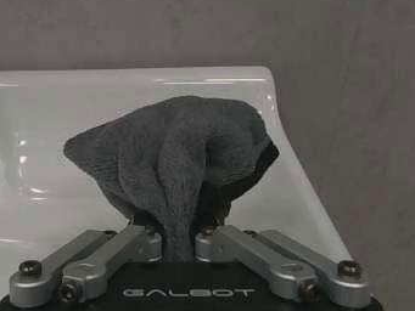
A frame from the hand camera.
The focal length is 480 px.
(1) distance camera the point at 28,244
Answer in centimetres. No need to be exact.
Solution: 32
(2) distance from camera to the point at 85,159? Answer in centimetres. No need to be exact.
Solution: 20
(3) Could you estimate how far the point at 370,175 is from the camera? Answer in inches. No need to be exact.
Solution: 20
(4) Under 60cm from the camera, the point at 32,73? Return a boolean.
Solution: True
